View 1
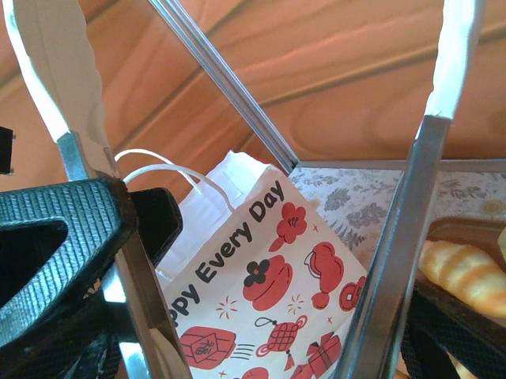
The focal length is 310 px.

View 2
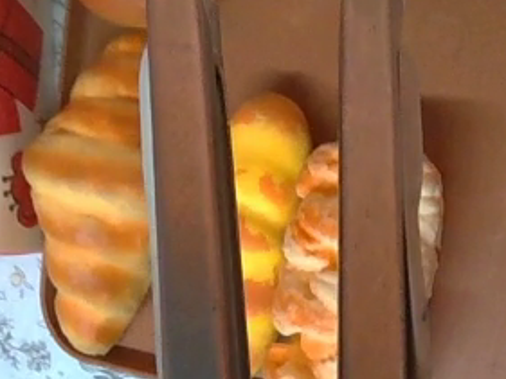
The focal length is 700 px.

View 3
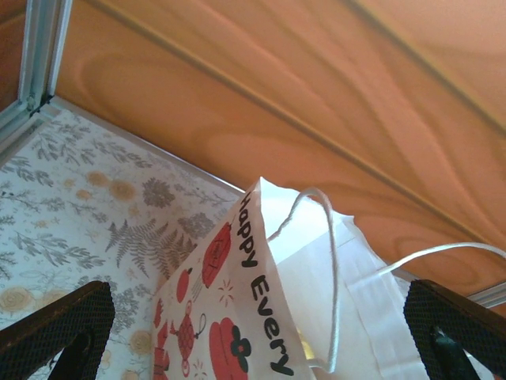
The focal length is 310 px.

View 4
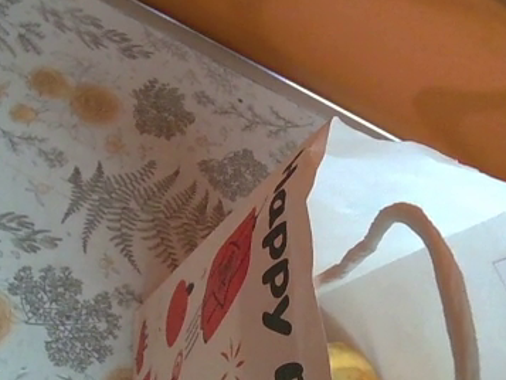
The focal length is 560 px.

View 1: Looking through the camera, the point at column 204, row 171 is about 75 cm away.
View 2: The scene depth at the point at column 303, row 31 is 32 cm.
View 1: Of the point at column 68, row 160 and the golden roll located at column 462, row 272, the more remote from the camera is the golden roll located at column 462, row 272.
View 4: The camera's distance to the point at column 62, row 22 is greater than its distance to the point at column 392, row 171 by 26 cm.
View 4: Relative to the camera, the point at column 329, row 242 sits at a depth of 27 cm.
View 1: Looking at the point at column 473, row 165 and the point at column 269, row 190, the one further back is the point at column 473, row 165.
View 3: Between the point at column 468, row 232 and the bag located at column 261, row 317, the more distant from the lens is the point at column 468, row 232.
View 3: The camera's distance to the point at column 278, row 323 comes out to 19 cm.
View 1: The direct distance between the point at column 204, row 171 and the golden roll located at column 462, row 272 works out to 56 cm.
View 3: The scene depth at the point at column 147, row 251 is 45 cm.
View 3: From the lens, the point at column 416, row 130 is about 57 cm away.
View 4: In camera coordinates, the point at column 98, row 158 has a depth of 44 cm.
